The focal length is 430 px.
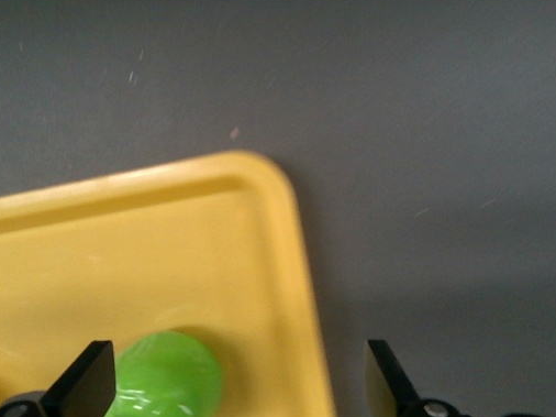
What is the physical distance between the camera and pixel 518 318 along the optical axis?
275 mm

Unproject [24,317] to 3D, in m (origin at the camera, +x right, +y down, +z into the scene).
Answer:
(-0.172, 0.074, 0.280)

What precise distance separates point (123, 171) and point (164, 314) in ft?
0.32

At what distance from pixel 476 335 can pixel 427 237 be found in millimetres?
71

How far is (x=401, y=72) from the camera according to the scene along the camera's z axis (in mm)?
264

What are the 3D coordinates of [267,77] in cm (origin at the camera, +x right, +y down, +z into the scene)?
(-0.7, -8.2, 26.6)

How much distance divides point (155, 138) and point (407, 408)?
216 mm

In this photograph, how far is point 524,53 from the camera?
0.26m

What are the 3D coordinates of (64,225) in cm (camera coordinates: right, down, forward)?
(-14.1, 1.1, 27.4)

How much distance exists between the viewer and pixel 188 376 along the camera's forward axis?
8.78 inches

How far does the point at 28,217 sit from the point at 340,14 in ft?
0.76

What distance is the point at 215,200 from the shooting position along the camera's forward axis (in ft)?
0.89

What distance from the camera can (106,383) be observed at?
14.1 centimetres

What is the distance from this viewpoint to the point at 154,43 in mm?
265

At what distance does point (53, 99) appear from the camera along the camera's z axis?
0.27 m

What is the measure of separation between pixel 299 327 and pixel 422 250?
92 mm

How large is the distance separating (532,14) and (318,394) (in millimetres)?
264

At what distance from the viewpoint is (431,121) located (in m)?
0.27
